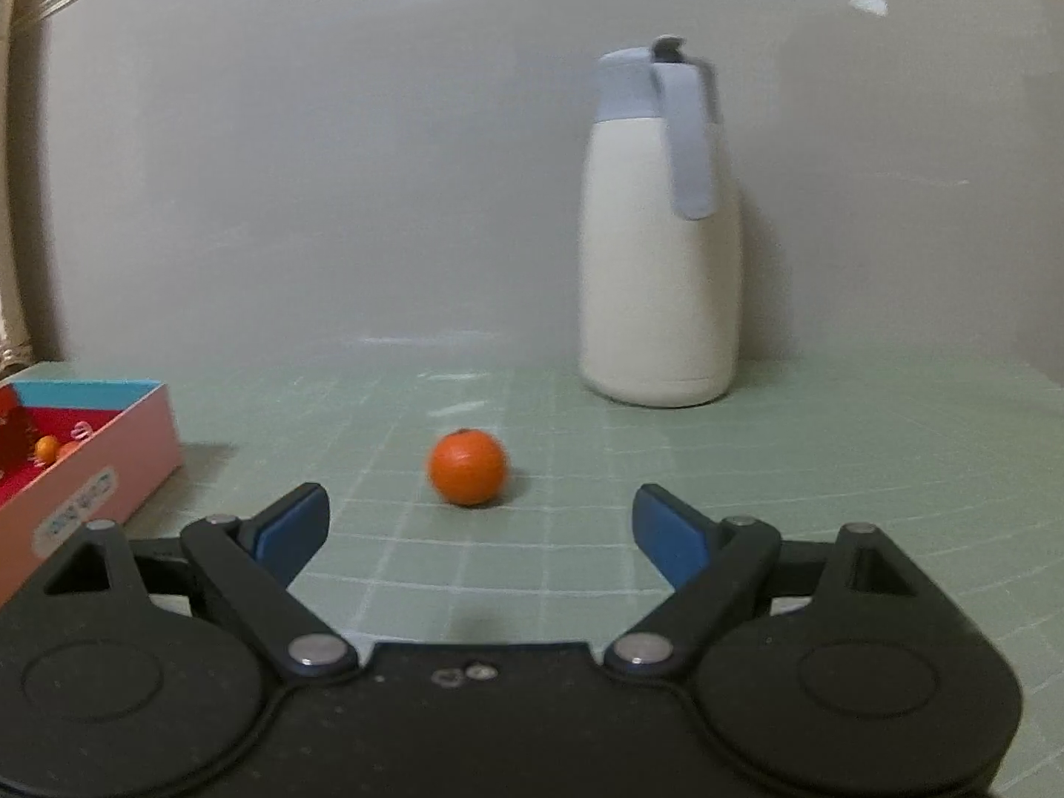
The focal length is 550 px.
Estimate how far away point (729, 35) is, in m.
0.41
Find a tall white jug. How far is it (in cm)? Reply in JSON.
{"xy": [663, 263], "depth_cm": 35.1}
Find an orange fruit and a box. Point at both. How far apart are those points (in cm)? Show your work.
Orange fruit: pixel (465, 464), depth ~ 26.7 cm
Box: pixel (123, 427), depth ~ 25.7 cm
Gap in the image plane ~ 19.1 cm
Depth gap = 26.7 - 25.7 = 1.0 cm
Total distance = sqrt(gap in the image plane**2 + depth gap**2) = sqrt(19.1**2 + 1.0**2) = 19.1 cm
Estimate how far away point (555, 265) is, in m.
0.50
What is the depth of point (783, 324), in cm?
47.3
